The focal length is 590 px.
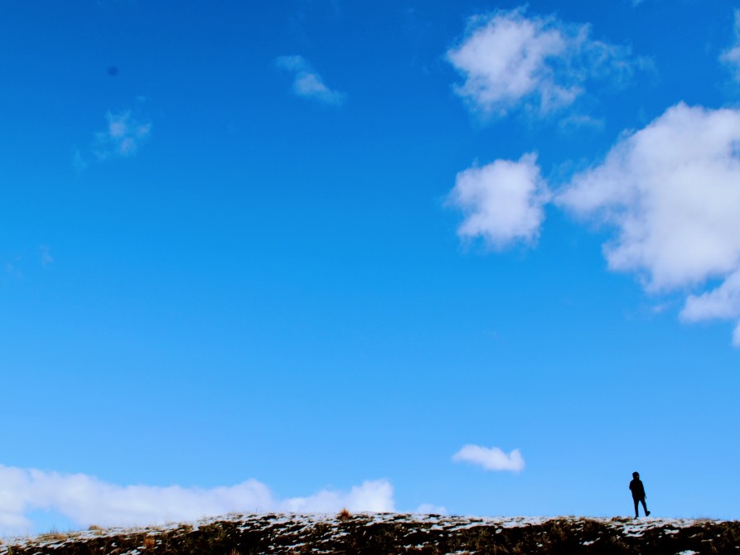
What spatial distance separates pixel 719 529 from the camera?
18.1 metres

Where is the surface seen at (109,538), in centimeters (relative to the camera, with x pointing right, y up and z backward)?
(-981, -988, -2112)

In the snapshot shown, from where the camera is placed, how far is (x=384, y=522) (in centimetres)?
2166

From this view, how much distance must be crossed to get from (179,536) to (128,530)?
3121 mm

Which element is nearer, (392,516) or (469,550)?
(469,550)

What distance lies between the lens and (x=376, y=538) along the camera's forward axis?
19.7 m

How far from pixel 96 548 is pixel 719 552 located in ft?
64.3

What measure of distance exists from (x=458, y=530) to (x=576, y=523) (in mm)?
3896

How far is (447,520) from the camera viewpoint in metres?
21.8

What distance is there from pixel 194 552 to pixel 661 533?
1497cm

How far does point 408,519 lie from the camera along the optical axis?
2205 cm

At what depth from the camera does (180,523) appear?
23.1 meters

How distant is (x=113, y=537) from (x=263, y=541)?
6.01 m

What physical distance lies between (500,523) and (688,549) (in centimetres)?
599

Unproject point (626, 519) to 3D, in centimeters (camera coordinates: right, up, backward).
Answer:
(867, -833, -2029)

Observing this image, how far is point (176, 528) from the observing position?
72.5ft

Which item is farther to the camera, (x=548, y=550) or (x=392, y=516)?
(x=392, y=516)

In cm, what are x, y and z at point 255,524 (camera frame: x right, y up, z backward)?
(-451, -980, -2244)

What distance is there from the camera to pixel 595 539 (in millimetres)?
18064
